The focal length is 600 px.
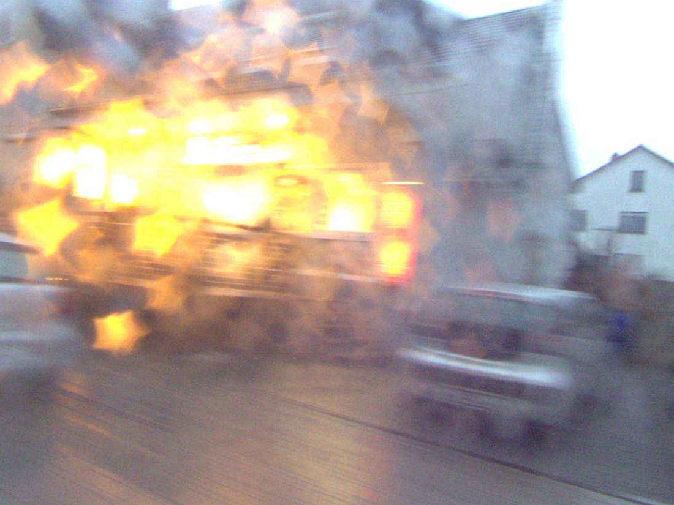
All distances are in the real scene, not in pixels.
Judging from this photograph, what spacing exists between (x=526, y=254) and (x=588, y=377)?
835cm

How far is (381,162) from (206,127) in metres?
4.02

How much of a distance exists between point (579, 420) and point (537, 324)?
6.00 feet

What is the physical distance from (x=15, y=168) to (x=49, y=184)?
6.20ft

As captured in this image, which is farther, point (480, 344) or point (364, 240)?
point (364, 240)

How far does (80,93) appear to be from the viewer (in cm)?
1710

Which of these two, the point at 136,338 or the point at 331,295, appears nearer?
the point at 136,338

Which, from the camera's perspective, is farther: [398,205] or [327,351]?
[398,205]

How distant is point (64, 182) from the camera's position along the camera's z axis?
1675cm

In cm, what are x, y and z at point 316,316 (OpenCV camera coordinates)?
(-30, 96, 948)

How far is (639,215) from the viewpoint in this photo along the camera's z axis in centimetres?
3842

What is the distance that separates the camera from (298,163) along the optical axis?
11.3 meters

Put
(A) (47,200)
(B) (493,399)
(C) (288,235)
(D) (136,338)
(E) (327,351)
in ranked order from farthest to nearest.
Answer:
(A) (47,200) > (C) (288,235) > (D) (136,338) > (E) (327,351) > (B) (493,399)

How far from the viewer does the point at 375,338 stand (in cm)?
982

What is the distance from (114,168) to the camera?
15.0 metres

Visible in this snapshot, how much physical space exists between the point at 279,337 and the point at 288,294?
30.9 inches

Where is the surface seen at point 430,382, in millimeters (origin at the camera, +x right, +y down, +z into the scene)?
(930, 1244, 5865)

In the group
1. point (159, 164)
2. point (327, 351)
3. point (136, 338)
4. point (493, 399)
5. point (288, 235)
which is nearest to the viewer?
point (493, 399)

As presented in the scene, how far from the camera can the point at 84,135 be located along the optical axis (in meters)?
14.7

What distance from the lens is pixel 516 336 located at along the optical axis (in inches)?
218

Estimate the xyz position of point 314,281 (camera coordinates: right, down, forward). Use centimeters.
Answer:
(-39, 51, 1082)

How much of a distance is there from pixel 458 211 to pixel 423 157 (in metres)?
1.52

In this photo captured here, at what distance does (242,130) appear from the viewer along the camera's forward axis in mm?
11989
